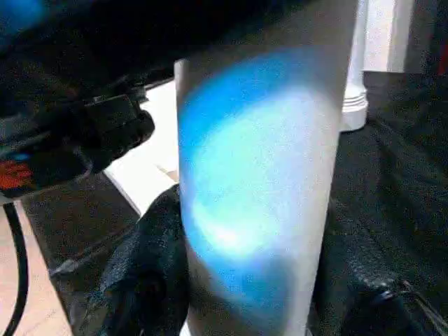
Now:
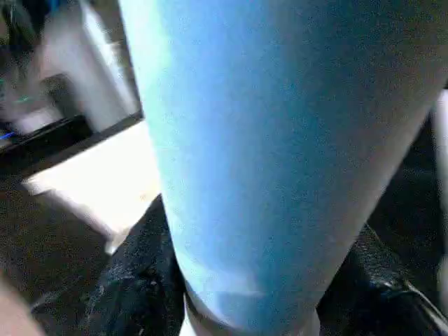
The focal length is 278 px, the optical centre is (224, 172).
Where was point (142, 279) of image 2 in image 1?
on the gripper
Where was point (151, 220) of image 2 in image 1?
on the gripper
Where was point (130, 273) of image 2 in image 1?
on the gripper
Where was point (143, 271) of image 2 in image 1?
on the gripper
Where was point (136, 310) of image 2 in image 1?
on the gripper
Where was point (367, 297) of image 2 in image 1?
on the gripper
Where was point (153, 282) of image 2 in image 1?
on the gripper
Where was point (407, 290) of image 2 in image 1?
on the gripper
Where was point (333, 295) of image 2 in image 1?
on the gripper
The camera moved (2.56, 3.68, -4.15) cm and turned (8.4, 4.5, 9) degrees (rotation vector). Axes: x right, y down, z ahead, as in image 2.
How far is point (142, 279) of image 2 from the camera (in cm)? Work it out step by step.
Match in image 1: it moves with the camera, so can't triangulate
Estimated depth ≈ 6.4 cm
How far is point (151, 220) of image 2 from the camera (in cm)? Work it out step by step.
Match in image 1: it moves with the camera, so can't triangulate
Estimated depth ≈ 8.1 cm
